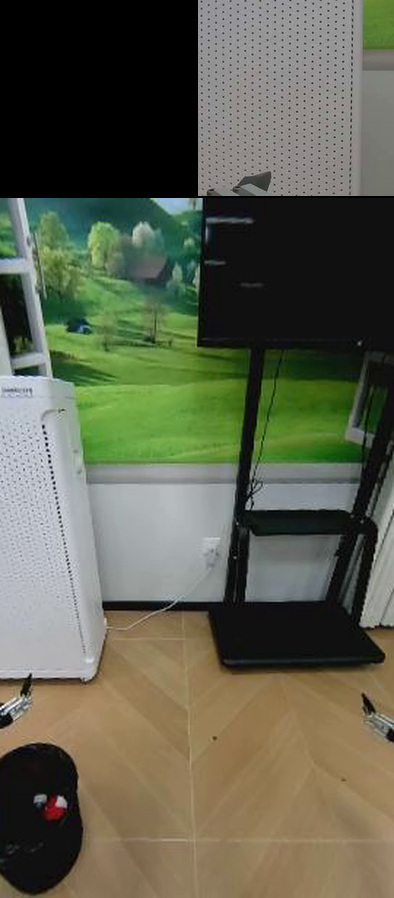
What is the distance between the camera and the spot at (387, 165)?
Looking through the camera, the spot at (387, 165) is about 110.0 cm away.
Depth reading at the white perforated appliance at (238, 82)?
The camera is separated from the white perforated appliance at (238, 82) by 64.3 cm.
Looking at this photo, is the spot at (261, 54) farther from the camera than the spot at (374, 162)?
no
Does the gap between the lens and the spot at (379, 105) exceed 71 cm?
yes
